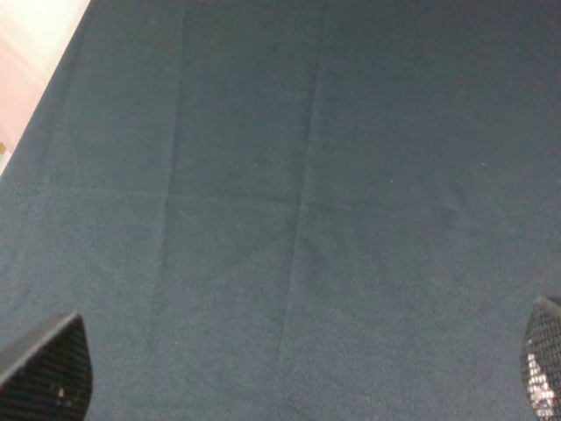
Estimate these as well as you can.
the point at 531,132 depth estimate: 46.0 centimeters
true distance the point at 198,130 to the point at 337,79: 13.6 centimeters
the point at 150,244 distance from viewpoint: 42.1 centimeters
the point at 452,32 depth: 50.9 centimeters
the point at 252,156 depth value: 46.5 centimeters
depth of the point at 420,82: 48.7 centimeters
